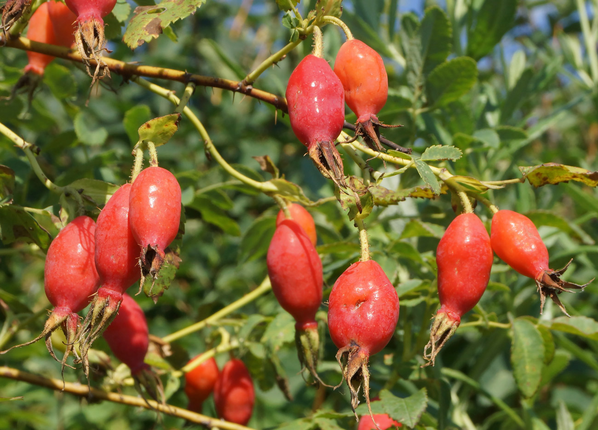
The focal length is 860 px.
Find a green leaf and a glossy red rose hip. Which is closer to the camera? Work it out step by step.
Green leaf: pixel (526, 356), depth ~ 21.1 cm
Glossy red rose hip: pixel (458, 276), depth ~ 16.9 cm
Comparison: 16.9 < 21.1
Closer: glossy red rose hip
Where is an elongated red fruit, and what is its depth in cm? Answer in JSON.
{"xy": [111, 266], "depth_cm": 16.4}
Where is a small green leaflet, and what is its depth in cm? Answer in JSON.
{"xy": [158, 130], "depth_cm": 17.3}
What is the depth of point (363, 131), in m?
0.171
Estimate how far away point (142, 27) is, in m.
0.179
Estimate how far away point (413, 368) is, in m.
0.215
